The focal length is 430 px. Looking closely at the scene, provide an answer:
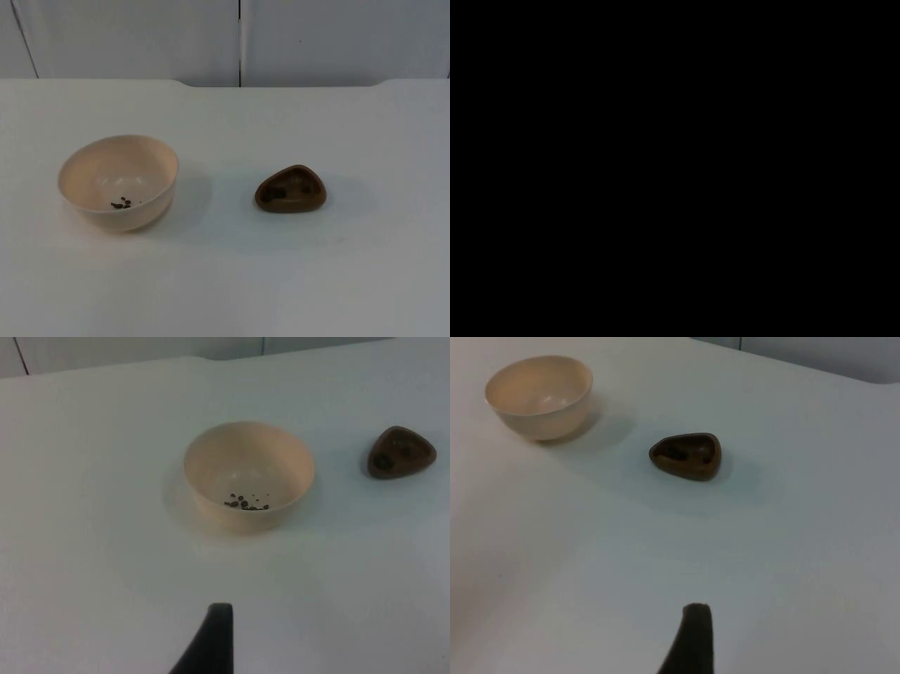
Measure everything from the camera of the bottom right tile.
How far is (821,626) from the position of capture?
1.345ft

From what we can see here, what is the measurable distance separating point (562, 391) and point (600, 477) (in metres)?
0.183

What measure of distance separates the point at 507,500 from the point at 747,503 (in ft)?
0.975

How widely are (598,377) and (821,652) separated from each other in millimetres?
547

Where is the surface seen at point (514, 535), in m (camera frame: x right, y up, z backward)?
(-0.184, -0.021, -0.498)

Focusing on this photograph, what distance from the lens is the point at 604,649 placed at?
1.321ft

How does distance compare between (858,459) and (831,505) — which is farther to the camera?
(858,459)

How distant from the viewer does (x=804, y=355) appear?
2.418ft

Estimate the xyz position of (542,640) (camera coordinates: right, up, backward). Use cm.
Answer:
(-12.6, -11.7, -41.2)

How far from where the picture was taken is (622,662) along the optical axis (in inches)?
15.51

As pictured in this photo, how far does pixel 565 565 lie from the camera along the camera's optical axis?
0.468 m

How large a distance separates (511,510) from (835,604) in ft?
1.255

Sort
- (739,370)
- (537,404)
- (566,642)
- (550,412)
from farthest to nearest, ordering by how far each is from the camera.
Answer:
(739,370), (537,404), (550,412), (566,642)

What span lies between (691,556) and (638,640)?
0.357 ft

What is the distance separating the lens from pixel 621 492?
1.767 ft

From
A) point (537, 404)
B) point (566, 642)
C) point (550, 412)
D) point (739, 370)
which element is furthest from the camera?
point (739, 370)

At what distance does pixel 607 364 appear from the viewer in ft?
2.444

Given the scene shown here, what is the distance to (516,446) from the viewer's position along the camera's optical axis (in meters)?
0.606

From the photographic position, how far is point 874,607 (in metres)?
0.421

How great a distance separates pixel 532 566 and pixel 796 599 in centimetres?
28.0

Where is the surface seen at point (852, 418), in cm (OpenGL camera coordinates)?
(25.5, 14.2, -62.1)

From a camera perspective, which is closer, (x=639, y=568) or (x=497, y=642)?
(x=497, y=642)

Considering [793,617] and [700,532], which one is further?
[700,532]
